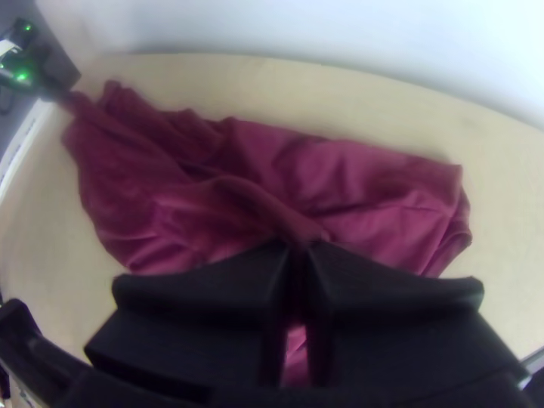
**Question:** the depth at the spot at column 462, row 258? Reply in plain English.
**Answer:** From where the picture was taken, the spot at column 462, row 258 is about 7.0 in away.

**Question:** how far is it the spot at column 275, row 24 to the spot at column 282, row 29
Reply in plain English.
**Answer:** Taking depth into account, the spot at column 275, row 24 and the spot at column 282, row 29 are 0.6 in apart.

**Question:** How far is it from the spot at column 238, row 131 over to the spot at column 259, row 70? Reply in plain English.
**Answer:** The actual distance between the spot at column 238, row 131 and the spot at column 259, row 70 is close to 5.4 in.

**Question:** Measured from the camera, is the spot at column 238, row 131 farther than the spot at column 275, row 24? Return a boolean.
**Answer:** false

**Question:** Can you estimate how far the spot at column 273, row 112 is from the spot at column 170, row 32? Reply in plain English.
**Answer:** Going straight from the spot at column 170, row 32 to the spot at column 273, row 112 covers 17.3 in.

**Question:** Depth of the spot at column 170, row 32 from the viewer? Reply in plain English.
**Answer:** The spot at column 170, row 32 lies at roughly 19.3 in from the camera.

